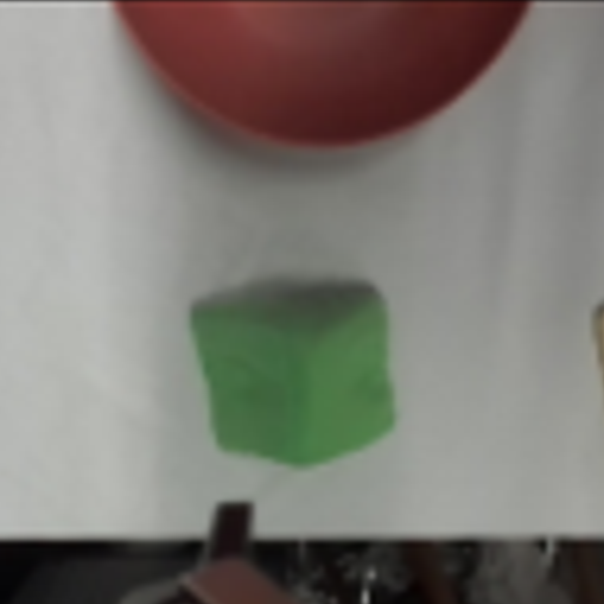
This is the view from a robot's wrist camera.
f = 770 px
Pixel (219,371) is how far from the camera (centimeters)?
Depth: 39.6 centimeters.
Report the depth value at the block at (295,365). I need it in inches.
It's about 14.5 inches away.
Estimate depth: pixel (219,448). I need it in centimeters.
Its depth is about 41.0 centimeters.
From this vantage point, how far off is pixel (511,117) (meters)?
Its depth is about 0.385 meters.
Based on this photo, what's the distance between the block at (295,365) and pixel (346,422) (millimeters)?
Around 46 millimeters, point to point.
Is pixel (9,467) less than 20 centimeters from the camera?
nope
